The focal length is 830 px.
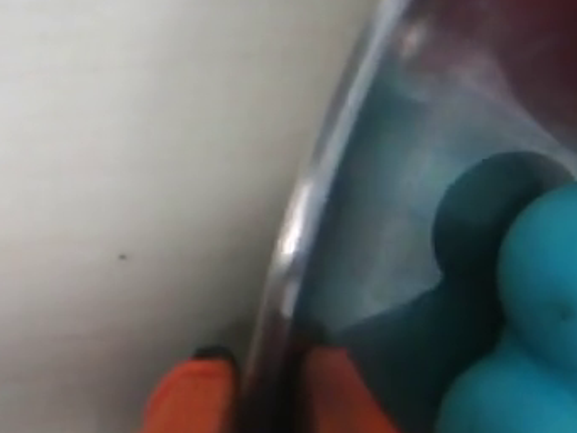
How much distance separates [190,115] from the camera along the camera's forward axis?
117 mm

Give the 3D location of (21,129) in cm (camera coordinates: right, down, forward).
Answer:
(-3.5, -1.2, 10.9)

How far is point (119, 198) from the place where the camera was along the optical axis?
11.8 centimetres

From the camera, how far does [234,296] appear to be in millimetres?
132

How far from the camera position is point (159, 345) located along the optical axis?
13.0cm

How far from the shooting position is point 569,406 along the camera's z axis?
11.6cm

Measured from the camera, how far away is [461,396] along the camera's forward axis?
12.2cm

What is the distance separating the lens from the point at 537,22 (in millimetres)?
124

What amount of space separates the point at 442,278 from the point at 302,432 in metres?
0.036

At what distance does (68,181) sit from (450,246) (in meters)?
0.058

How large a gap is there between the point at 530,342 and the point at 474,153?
0.029 m

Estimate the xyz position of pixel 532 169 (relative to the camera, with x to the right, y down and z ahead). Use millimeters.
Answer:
(37, -7, 129)

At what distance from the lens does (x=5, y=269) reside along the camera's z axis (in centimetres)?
11.5

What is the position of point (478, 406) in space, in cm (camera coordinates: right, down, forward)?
(2.7, 2.7, 11.9)

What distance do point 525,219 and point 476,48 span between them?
26 millimetres

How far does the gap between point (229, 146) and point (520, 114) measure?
0.044 m

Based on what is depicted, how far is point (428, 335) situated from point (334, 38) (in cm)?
4.8

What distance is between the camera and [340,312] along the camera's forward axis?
0.124 metres
